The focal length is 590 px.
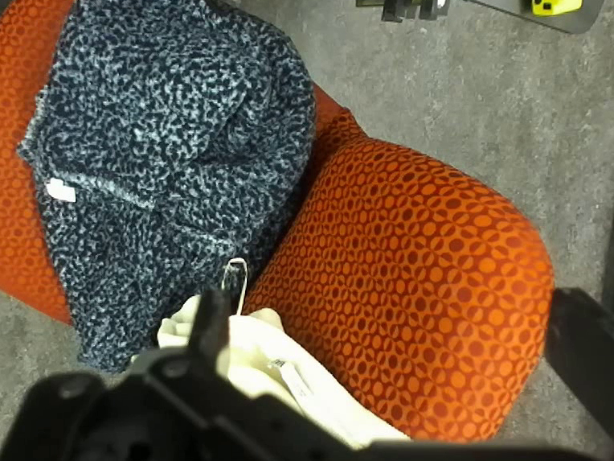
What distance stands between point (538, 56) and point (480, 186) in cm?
103.6

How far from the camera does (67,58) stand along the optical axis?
2.203 feet

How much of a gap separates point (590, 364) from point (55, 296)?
32.54 inches

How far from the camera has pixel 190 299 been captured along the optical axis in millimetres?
750

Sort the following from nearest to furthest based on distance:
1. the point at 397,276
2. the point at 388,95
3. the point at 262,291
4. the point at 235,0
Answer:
the point at 397,276, the point at 262,291, the point at 235,0, the point at 388,95

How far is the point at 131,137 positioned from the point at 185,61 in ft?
0.361

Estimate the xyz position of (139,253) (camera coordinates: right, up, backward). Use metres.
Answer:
(-0.212, -0.029, -0.733)

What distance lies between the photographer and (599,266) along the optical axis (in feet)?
5.434

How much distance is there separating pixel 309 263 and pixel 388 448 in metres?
0.595

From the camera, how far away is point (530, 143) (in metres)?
1.496

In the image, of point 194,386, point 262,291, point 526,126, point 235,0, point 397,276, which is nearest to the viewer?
point 194,386

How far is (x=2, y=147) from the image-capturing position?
78.2 centimetres

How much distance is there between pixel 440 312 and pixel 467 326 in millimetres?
25

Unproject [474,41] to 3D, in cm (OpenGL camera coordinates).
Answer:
(38.1, 43.3, -137.8)

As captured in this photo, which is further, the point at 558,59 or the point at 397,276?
the point at 558,59

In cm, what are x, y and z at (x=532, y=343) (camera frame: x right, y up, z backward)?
(18.2, -9.1, -49.0)

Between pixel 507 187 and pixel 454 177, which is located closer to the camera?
pixel 454 177

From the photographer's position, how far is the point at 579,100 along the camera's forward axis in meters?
1.483

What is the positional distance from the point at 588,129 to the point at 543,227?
26.5cm

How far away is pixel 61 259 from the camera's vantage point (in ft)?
2.633

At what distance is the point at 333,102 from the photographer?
34.12 inches

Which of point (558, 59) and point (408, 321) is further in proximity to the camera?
point (558, 59)

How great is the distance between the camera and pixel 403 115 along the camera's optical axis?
1.405 m
